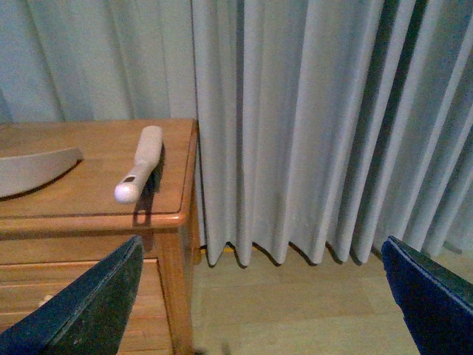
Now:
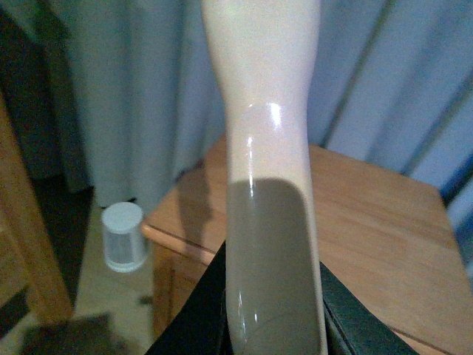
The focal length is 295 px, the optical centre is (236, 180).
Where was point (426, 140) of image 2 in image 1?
out of view
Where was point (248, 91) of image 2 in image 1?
out of view
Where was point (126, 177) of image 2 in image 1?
hidden
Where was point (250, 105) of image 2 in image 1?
out of view
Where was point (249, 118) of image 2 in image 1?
out of view
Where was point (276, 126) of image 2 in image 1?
out of view
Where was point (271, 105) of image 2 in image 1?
out of view
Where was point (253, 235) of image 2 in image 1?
out of view
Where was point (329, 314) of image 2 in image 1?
on the gripper
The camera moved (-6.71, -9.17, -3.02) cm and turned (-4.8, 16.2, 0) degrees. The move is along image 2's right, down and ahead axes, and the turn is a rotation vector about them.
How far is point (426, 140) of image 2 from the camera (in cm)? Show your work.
In image 1: out of view, so can't triangulate
Depth by eye ≈ 60.7 cm
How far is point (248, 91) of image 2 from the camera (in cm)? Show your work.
In image 1: out of view, so can't triangulate
Depth by eye ≈ 8.4 cm
